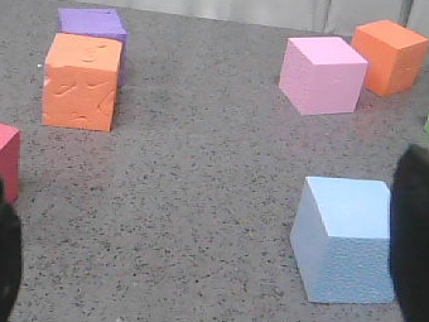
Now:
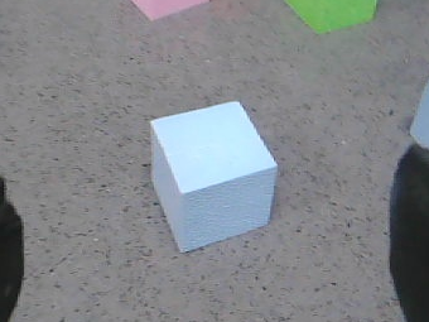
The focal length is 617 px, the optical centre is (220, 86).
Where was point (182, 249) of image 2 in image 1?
[310, 299]
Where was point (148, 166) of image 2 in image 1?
[288, 225]
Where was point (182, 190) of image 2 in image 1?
[329, 234]
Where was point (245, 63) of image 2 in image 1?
[382, 167]
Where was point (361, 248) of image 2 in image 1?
out of view
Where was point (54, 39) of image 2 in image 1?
[219, 110]
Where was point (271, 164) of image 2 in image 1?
hidden
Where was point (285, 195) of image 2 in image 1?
hidden
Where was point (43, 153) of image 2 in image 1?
[199, 191]
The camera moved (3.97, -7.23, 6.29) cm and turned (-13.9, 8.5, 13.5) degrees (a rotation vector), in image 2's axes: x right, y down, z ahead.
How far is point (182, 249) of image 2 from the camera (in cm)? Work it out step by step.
Same point in image 1: (310, 299)
Lens distortion: small
Corrected for the turn = (310, 299) rotated by (13.9, -8.5, -13.5) degrees = (243, 126)
Disparity in y = 126 - 249 = -123 px
Pixels from centre = 126 - 86 = 40 px
Depth = (focal length × move down - pixels from centre × move ahead) / disparity = (617 × (-7.23) - 40 × 6.29) / (-123) = (-4460.91 - 251.6) / (-123) = -4712.51 / (-123) = 38.3 cm
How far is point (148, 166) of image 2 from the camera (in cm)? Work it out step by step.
Same point in image 1: (288, 225)
Lens distortion: small
Corrected for the turn = (288, 225) rotated by (13.9, -8.5, -13.5) degrees = (208, 65)
Disparity in y = 65 - 166 = -101 px
Pixels from centre = 65 - 86 = -21 px
Depth = (focal length × move down - pixels from centre × move ahead) / disparity = (617 × (-7.23) - (-21) × 6.29) / (-101) = (-4460.91 - (-132.09)) / (-101) = -4328.82 / (-101) = 42.9 cm
